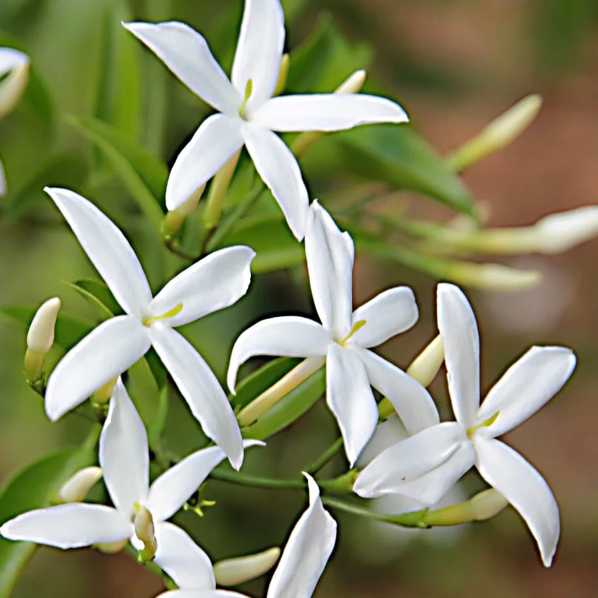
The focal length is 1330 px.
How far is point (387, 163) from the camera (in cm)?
18.8
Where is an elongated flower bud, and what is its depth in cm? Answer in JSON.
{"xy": [40, 338], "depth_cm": 14.8}
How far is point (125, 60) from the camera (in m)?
0.198
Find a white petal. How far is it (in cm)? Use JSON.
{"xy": [327, 113], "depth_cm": 15.6}
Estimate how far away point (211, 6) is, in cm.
26.2
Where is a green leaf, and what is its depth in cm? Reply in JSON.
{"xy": [391, 162], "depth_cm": 18.8}
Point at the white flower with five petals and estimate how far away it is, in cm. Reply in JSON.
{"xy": [149, 323], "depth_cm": 14.6}
